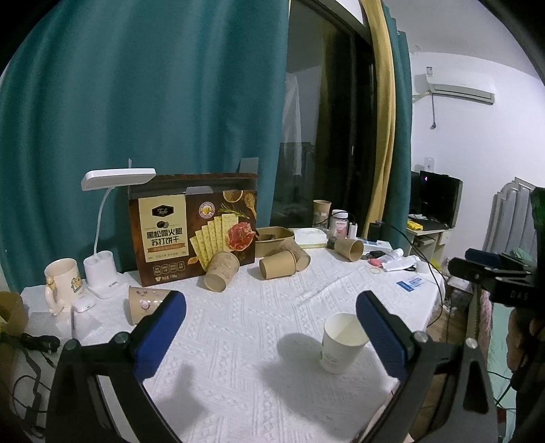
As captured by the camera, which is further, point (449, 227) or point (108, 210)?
point (449, 227)

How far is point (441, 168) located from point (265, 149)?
201.9cm

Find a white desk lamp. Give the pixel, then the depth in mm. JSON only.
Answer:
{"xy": [101, 271], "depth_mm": 382}

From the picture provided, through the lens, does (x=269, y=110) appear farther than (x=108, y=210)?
Yes

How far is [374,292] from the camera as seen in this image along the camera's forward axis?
19.44 inches

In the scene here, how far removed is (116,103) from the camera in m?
0.35

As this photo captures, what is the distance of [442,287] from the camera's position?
522 millimetres

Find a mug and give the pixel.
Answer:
[63,283]

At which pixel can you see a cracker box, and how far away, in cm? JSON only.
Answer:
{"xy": [194, 225], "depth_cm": 48.8}

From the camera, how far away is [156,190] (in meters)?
0.41

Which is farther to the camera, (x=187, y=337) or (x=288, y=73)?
(x=288, y=73)

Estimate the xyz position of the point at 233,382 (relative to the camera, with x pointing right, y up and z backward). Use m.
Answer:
(-0.055, -0.222, -0.249)

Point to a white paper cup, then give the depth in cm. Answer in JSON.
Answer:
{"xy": [341, 342], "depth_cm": 23.8}

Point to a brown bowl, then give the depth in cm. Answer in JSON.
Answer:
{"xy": [274, 240], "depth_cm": 66.4}

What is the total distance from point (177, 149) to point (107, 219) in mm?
280

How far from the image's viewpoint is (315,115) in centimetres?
135.6

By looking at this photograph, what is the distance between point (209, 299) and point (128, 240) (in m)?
0.30

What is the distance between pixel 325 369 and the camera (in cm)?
27.8

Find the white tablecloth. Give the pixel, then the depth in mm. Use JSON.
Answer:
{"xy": [245, 327], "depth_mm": 371}

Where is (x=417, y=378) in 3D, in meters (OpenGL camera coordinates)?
(0.049, -0.048, -0.043)

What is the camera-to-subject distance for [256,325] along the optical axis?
0.38m

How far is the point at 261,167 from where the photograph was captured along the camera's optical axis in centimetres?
65.3

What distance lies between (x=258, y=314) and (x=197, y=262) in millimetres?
216
